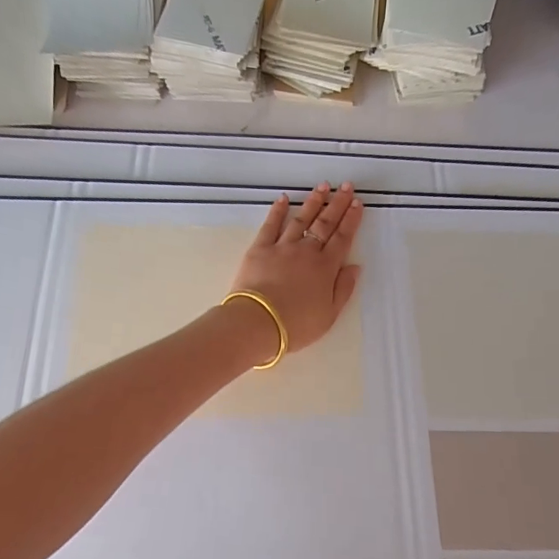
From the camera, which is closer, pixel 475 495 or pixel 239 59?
pixel 239 59

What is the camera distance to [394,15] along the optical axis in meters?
0.405

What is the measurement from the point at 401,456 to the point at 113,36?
1.453 feet

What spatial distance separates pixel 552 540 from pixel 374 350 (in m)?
0.249

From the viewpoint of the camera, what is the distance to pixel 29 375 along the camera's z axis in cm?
33.8

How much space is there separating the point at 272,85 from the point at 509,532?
1.613 feet

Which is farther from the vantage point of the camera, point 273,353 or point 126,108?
point 126,108

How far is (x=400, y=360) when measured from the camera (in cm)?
36.0

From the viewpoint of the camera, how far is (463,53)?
399 mm

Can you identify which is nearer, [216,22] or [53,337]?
[53,337]

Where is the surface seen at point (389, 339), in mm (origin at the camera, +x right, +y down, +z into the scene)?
(88, 49, 366)

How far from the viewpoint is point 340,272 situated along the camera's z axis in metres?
0.367

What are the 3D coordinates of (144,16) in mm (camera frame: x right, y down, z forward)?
(-127, -246, 434)

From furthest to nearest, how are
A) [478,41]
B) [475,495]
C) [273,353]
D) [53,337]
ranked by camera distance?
[475,495], [478,41], [53,337], [273,353]

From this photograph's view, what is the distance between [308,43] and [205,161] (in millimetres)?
140

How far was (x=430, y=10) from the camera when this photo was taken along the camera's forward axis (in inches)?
15.81

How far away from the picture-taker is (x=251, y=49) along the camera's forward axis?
1.332 feet

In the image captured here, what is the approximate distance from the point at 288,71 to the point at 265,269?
214 mm

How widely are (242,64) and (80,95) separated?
0.171 m

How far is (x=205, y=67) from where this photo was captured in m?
0.411

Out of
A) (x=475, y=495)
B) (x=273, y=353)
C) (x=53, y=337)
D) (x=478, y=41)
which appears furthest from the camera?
(x=475, y=495)

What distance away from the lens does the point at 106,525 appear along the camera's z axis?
0.305 metres

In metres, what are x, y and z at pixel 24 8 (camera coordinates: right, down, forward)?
(-0.268, -0.283, 0.481)
